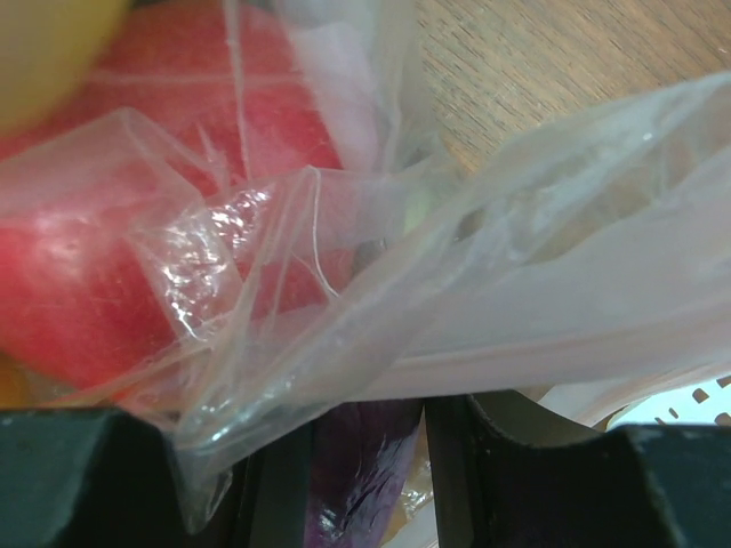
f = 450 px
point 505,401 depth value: 8.4 cm
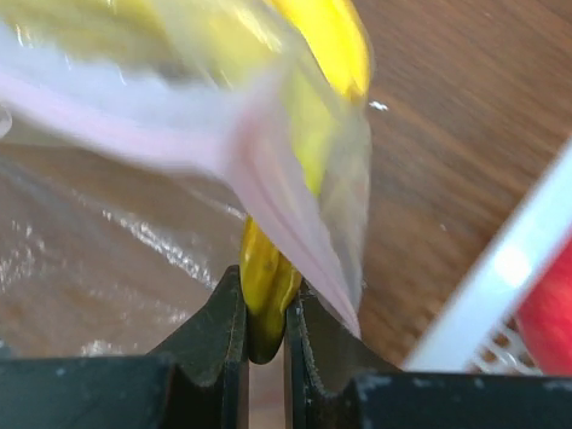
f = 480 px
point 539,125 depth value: 22.8 cm
